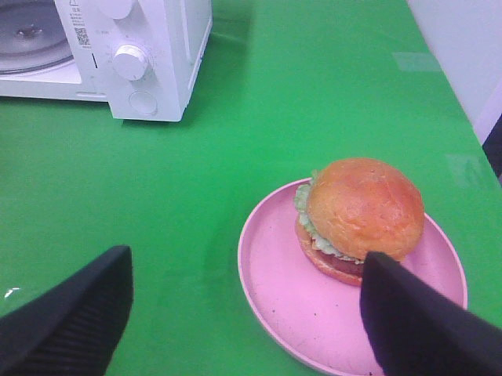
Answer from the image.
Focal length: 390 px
Is the burger at x=360, y=220 positioned less than 0.5 m from the arm's fingertips? -> yes
Advance the TCP 0.09 m along its approach direction: would it remain short of the round pink plate at x=282, y=291? -> yes
The round pink plate at x=282, y=291 is on the left or the right of the end effector? -> right
Should the arm shift up or down, in the image from its camera, to be aimed at the round pink plate at x=282, y=291? -> down
